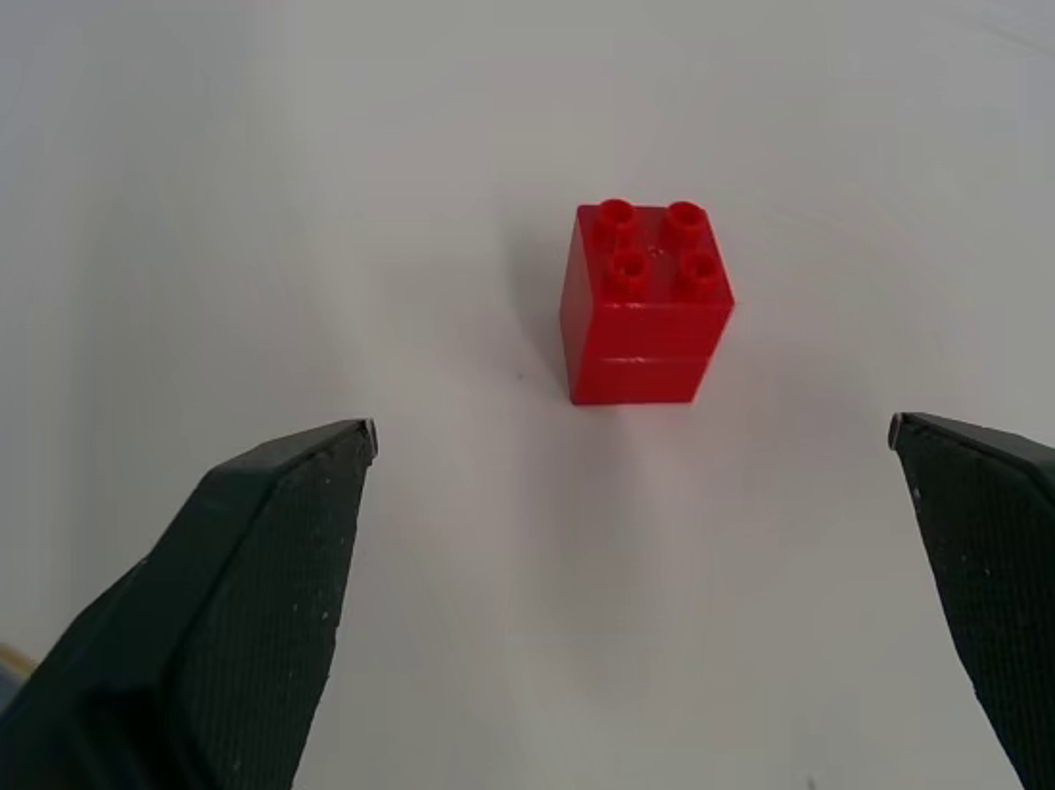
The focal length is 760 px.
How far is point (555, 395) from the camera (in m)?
0.191
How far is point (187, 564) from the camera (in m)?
0.063
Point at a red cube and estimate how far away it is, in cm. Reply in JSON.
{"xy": [645, 311], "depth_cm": 15.9}
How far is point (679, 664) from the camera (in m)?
0.150
